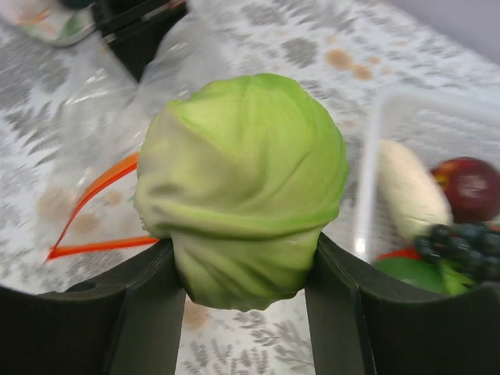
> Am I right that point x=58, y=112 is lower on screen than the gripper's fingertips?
no
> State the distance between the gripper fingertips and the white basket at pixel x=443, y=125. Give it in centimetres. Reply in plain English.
approx 29.4 cm
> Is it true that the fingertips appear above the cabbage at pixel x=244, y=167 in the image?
no
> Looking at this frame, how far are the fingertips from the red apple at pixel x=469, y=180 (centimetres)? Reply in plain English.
approx 28.2 cm
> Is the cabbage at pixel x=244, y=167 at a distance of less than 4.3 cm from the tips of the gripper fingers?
no
